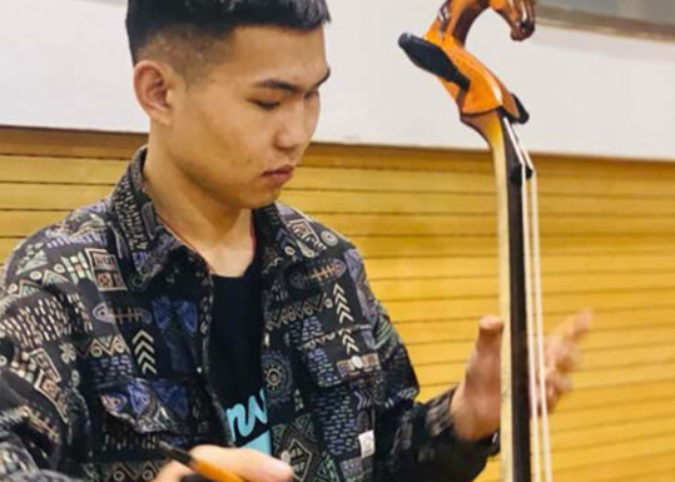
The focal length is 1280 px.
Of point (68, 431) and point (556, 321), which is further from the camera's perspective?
point (556, 321)

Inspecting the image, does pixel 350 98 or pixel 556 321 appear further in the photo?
pixel 556 321

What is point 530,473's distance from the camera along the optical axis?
1314 millimetres

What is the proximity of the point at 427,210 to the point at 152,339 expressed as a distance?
938mm

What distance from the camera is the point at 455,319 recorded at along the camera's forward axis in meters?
2.16

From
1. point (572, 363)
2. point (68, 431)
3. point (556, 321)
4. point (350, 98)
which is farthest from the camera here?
point (556, 321)

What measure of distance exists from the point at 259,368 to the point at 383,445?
24 centimetres

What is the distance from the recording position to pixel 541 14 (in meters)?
2.22

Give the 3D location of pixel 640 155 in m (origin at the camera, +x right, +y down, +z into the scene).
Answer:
(0.56, -0.16, 2.41)

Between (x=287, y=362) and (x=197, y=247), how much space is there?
0.15 metres

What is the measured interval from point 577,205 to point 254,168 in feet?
3.94

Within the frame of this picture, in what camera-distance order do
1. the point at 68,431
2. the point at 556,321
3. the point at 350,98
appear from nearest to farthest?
1. the point at 68,431
2. the point at 350,98
3. the point at 556,321

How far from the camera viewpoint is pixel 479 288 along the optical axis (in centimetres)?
220

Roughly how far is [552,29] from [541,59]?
0.20 feet

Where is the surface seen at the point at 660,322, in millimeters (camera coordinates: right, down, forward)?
(631, 160, 2534)

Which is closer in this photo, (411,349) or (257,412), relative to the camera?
(257,412)

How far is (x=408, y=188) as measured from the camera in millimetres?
2077

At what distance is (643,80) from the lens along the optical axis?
94.9 inches

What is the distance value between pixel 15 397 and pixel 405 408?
0.56 meters

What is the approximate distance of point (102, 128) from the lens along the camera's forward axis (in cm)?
163

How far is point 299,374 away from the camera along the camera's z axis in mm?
1356

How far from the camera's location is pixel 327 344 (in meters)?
1.38

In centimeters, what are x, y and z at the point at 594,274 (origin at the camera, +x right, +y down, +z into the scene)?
(47, 6, 240)
